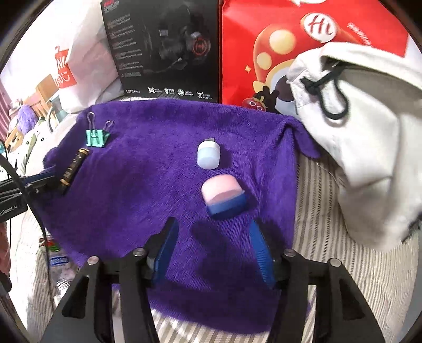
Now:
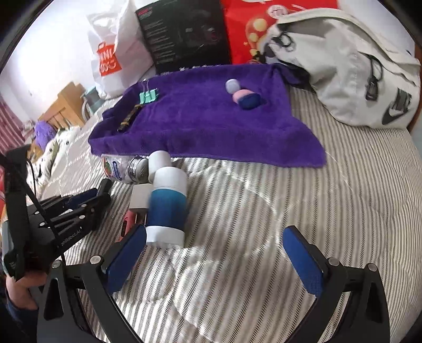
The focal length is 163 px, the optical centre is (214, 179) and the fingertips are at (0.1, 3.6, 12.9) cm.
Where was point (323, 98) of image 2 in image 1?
[346, 208]
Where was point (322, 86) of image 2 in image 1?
[354, 193]
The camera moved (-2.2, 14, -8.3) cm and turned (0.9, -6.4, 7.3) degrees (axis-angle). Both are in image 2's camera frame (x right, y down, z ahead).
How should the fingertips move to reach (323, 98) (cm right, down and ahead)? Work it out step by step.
Same point in image 1: (346, 208)
Lens distortion: too large to triangulate
Depth ≈ 19.2 cm
Right of the camera ≈ 17.3 cm
Down from the camera ≈ -12.9 cm
From the fingertips = (right, down, depth) - fingertips = (17.3, -12.9, 19.2) - (0.1, 3.6, 12.9) = (17.2, -16.5, 6.3) cm
Is that point where the fingertips would close? no
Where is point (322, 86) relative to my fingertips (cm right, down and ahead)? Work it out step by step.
Same point in image 1: (354, 193)
Lens distortion: too large to triangulate
Depth ≈ 18.2 cm
Right of the camera ≈ 17.0 cm
Down from the camera ≈ -14.6 cm
From the fingertips = (right, down, depth) - fingertips = (17.0, -14.6, 18.2) - (0.1, 3.6, 12.9) = (16.9, -18.2, 5.3) cm
Is that point where the fingertips would close? no
